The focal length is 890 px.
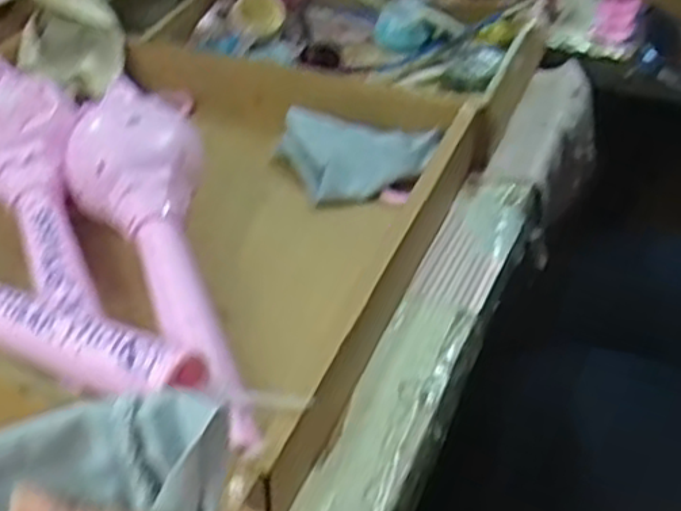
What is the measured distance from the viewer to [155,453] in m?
0.237

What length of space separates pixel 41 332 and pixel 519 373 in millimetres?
369

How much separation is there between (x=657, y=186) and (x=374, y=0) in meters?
0.361

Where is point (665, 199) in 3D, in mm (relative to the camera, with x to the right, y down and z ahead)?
(334, -57, 928)

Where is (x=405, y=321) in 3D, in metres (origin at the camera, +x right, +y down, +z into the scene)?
(0.040, 0.041, 0.552)

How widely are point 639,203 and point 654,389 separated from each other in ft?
1.056

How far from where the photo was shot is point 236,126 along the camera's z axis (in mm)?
725

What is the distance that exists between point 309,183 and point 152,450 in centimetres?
40.6

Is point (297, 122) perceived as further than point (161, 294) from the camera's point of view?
Yes

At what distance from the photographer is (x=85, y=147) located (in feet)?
1.864

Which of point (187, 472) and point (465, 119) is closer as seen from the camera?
point (187, 472)

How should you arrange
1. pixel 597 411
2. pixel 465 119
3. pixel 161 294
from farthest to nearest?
pixel 597 411 > pixel 465 119 > pixel 161 294

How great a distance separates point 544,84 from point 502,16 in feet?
0.234

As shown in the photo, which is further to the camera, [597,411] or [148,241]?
[597,411]

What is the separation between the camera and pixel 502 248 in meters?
0.593

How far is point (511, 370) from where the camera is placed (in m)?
0.672

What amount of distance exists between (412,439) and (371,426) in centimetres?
2.4

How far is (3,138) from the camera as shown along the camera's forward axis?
58.7 cm

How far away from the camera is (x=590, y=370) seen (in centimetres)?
66.4

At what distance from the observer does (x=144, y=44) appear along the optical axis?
0.700 m

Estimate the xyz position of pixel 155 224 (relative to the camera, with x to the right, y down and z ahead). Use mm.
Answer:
(-112, -19, 535)

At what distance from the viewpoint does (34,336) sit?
43.8cm

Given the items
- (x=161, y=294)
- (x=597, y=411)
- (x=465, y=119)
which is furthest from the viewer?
(x=597, y=411)
